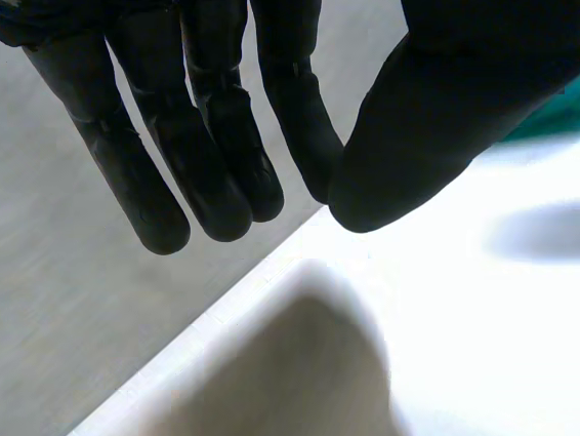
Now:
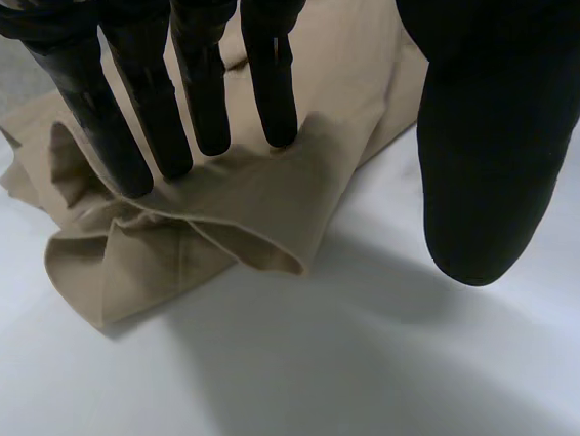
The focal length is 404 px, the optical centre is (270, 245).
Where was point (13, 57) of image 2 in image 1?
[133, 321]
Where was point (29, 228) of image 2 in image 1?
out of view
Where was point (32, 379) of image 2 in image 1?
out of view
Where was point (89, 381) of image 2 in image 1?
out of view
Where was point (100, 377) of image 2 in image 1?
out of view
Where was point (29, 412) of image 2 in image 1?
out of view
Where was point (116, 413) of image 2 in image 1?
out of view
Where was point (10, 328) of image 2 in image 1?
out of view
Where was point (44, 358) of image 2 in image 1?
out of view
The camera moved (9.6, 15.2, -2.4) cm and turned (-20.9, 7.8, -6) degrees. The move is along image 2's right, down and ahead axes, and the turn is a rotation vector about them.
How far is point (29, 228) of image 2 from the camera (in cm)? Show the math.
In image 1: out of view, so can't triangulate
Depth by eye ≈ 28.5 cm
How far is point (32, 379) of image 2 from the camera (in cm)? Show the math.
In image 1: out of view, so can't triangulate
Depth by eye ≈ 17.7 cm
